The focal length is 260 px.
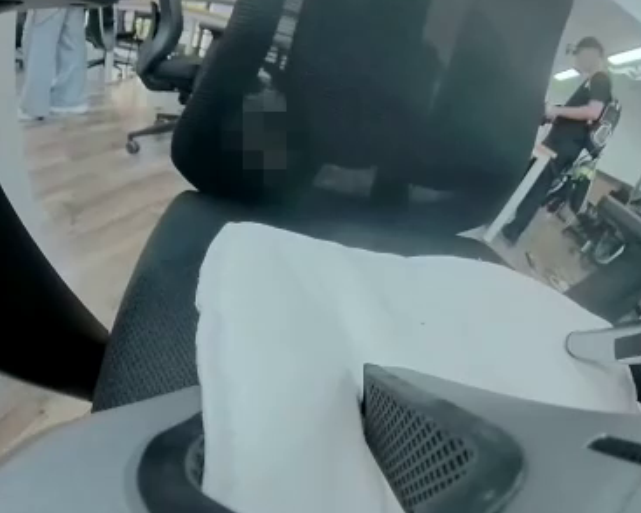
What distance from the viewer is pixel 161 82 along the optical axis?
0.870 meters

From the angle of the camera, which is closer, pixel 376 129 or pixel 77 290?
pixel 376 129

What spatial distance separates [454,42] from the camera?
0.751 ft

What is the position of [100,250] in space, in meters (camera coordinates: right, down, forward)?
(-0.631, -0.010, 0.633)

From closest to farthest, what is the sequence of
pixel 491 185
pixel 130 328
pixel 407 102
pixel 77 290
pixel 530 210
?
pixel 130 328 < pixel 407 102 < pixel 491 185 < pixel 77 290 < pixel 530 210

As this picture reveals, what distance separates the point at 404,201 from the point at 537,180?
6.337 ft

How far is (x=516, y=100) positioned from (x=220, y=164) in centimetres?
39.7

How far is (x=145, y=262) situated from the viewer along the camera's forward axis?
0.173 meters

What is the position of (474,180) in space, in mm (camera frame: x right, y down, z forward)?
(215, -105, 330)

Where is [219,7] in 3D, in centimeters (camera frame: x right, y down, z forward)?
(-105.3, -254.2, 196.9)

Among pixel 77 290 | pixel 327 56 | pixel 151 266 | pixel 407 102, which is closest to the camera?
pixel 151 266

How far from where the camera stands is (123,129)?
3.819ft

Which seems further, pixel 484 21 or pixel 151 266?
pixel 484 21

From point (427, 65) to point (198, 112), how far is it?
242 mm

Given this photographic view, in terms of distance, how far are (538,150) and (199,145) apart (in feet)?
6.067

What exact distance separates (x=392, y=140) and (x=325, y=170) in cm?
8.2

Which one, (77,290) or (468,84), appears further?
(77,290)

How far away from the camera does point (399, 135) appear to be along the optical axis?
0.267 metres

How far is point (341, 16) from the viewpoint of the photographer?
0.619 ft

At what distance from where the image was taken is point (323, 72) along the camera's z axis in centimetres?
21.2

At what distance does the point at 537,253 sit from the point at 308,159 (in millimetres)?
2551

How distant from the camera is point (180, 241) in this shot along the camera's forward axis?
0.201 meters

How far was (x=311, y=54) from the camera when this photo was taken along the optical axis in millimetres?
201
